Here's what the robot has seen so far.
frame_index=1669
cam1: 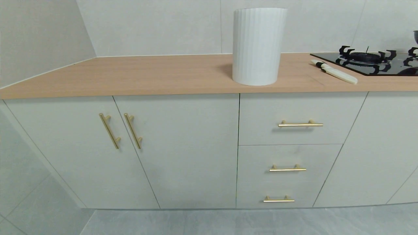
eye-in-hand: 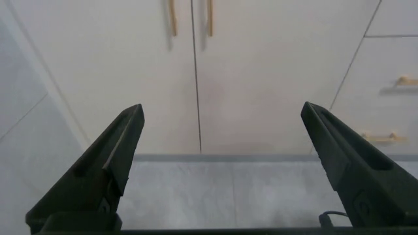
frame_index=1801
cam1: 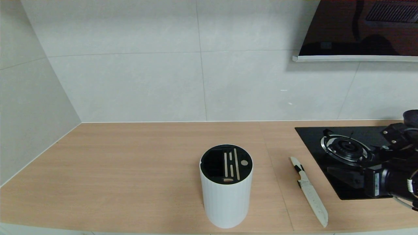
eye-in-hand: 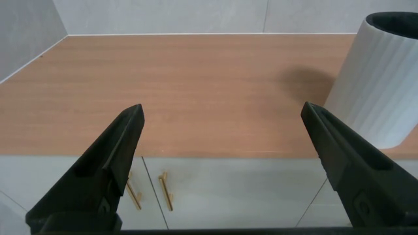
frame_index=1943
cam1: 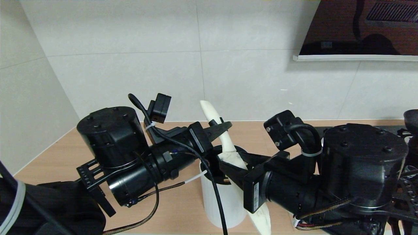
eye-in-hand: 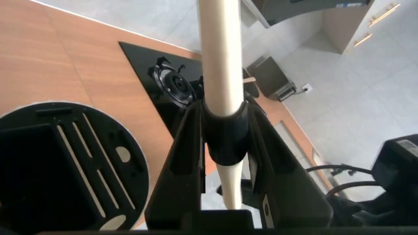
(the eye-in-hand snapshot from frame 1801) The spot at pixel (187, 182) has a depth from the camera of 47.9 centimetres.
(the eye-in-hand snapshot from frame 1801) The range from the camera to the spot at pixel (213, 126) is 45.2 centimetres.
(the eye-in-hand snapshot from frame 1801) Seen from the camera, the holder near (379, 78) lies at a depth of 33.2 centimetres.
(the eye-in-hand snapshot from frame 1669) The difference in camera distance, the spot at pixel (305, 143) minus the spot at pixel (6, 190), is 31.7 centimetres.
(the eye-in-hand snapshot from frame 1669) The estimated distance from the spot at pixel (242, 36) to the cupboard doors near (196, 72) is 15.2 centimetres.
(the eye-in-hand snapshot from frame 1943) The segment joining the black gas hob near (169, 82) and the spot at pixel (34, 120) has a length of 60.6 centimetres.
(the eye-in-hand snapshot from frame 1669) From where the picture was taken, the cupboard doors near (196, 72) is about 57.8 centimetres away.
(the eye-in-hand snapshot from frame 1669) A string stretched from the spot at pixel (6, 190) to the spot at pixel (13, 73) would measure 27.8 centimetres.
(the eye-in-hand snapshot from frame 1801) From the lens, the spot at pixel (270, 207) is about 59.9 centimetres away.
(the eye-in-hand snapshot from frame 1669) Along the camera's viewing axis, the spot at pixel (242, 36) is 51.2 centimetres out.
